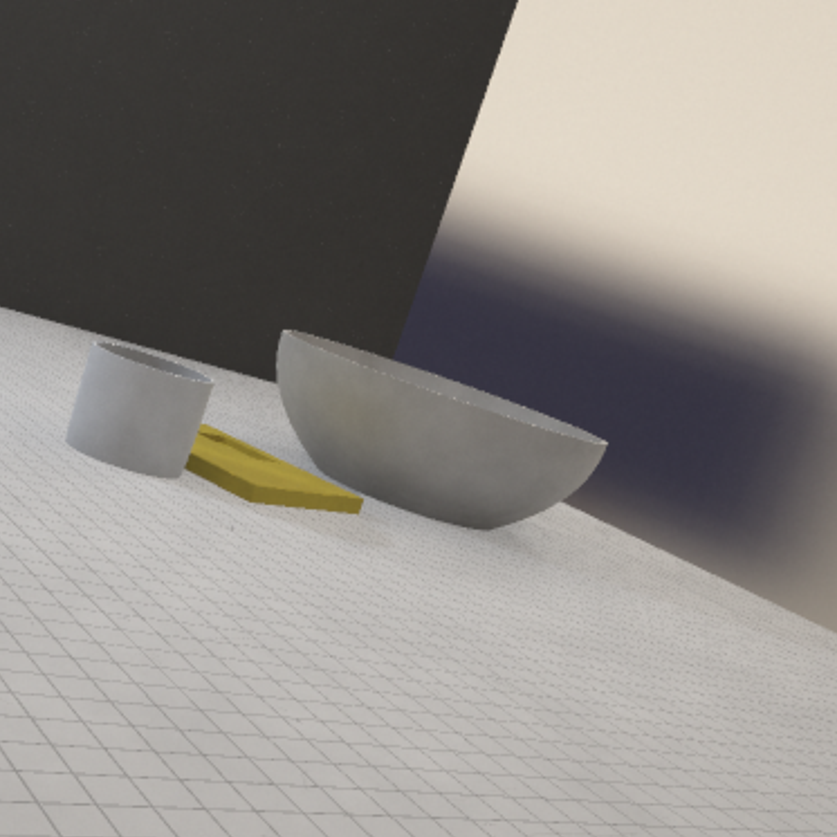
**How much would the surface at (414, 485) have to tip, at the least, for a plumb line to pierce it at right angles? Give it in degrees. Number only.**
45

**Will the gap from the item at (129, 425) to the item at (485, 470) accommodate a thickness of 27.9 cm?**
no

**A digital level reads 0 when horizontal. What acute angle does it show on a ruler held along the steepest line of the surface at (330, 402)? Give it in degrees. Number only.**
67

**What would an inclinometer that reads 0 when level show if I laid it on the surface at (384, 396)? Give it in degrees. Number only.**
81

